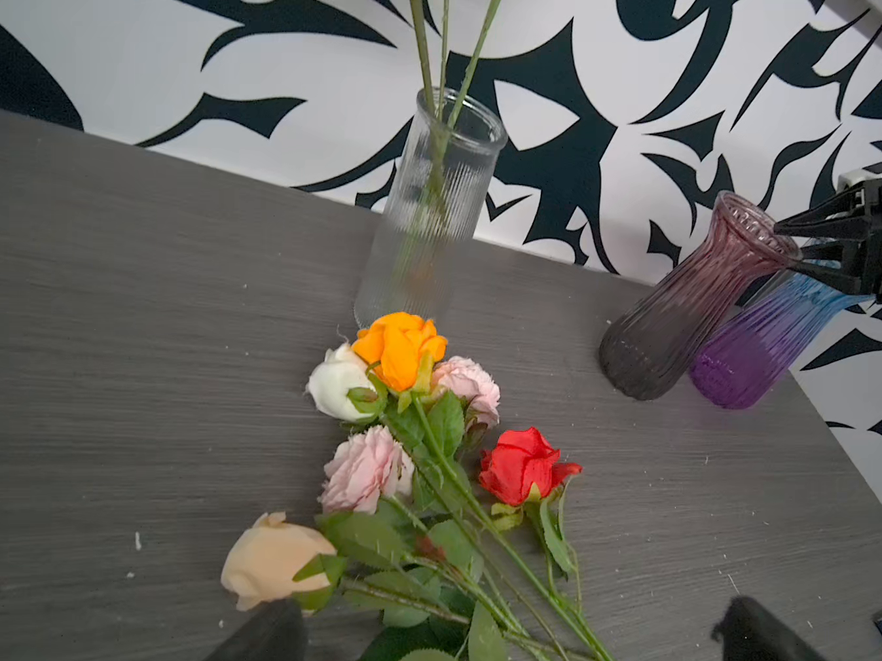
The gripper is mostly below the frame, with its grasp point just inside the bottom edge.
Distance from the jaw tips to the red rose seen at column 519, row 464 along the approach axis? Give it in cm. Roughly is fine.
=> 21
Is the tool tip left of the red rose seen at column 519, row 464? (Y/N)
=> Y
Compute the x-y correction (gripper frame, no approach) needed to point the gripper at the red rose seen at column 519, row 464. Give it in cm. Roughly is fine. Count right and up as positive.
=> 1, -12
